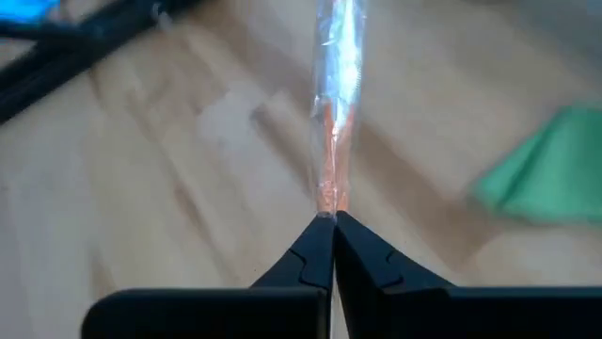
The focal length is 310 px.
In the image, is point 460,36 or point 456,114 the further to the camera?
point 460,36

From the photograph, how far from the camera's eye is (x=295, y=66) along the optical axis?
12.97 inches

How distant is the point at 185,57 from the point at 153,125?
9.8 cm

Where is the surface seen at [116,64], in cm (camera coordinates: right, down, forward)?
(-25.2, -13.7, 39.7)

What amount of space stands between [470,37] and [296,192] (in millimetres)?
230

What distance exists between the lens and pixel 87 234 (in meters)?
0.29

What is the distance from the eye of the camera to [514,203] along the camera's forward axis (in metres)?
0.21

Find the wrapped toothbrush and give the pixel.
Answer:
[326,201]

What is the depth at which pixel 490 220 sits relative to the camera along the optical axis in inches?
8.92

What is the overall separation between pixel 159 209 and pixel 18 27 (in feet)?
0.89

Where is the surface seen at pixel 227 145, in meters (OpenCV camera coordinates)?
(-0.080, -0.024, 0.305)

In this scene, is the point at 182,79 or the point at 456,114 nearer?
the point at 456,114

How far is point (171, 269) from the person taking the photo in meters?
0.26

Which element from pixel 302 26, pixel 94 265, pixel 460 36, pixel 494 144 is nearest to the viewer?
pixel 494 144

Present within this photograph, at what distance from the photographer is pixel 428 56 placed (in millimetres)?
299

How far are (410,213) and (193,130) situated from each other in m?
0.23

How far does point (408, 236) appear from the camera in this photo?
0.768 feet

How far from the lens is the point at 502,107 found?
0.26m
